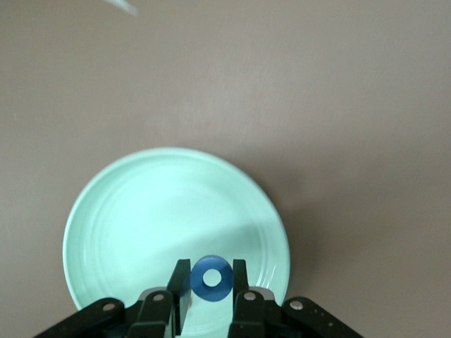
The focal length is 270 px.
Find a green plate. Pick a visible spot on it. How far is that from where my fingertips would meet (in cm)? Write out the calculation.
Where the fingertips would meet: at (210, 275), depth ≈ 16.4 cm
Green plate: at (163, 205), depth ≈ 25.0 cm
Ahead = object depth - fingertip depth = 25.0 - 16.4 = 8.6 cm
Right of the fingertips ≈ -4.8 cm
Down from the fingertips ≈ -3.1 cm
Distance = √(ahead² + right² + down²) = √(8.6² + (-4.8)² + (-3.1)²) = 10.3 cm
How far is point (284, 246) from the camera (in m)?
0.23
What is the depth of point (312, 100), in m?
0.24
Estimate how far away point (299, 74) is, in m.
0.24
